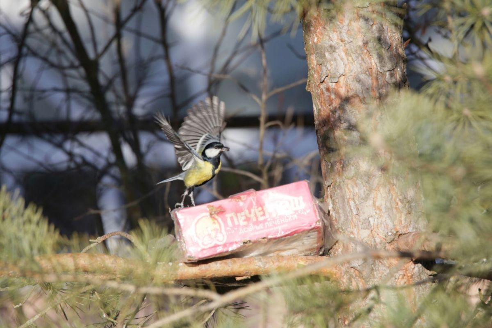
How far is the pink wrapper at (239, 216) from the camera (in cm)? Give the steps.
Opposite edges: (175, 239), (325, 213)
Actual span ≈ 21.7 cm
Span in pixels = √((325 - 175)² + (239 - 213)²) = 152 px
Focal length ≈ 7330 px
Distance from the camera = focal length × actual span / span in pixels = 7330 × 21.7 / 152 = 1046.5 cm
